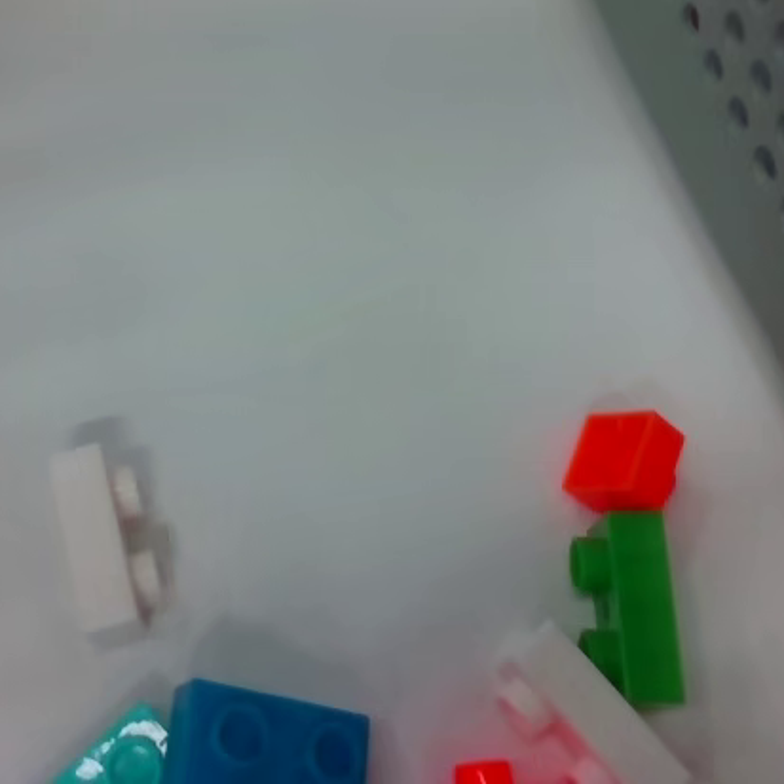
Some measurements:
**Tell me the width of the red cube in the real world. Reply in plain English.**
The red cube is roughly 1.8 centimetres across.

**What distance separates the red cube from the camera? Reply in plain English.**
The photo places the red cube at a depth of 20.1 centimetres.

